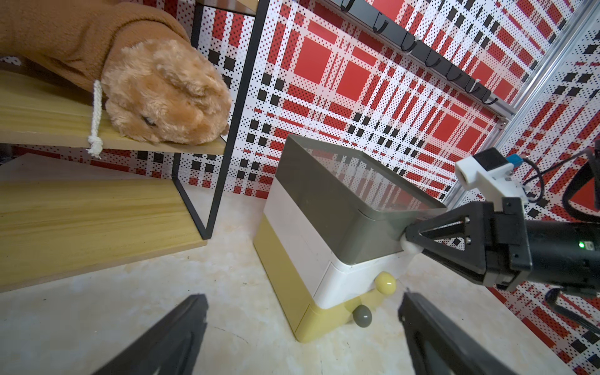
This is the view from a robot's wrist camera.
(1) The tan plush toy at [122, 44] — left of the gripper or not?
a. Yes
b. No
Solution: a.
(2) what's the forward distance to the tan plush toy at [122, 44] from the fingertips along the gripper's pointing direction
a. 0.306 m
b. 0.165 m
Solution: b.
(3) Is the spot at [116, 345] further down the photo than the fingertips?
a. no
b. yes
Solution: b.
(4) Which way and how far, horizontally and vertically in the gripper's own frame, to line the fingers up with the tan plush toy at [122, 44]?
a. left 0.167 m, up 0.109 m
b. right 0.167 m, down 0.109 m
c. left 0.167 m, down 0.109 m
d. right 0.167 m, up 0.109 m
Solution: a.
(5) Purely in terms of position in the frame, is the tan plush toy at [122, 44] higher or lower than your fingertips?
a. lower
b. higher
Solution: b.
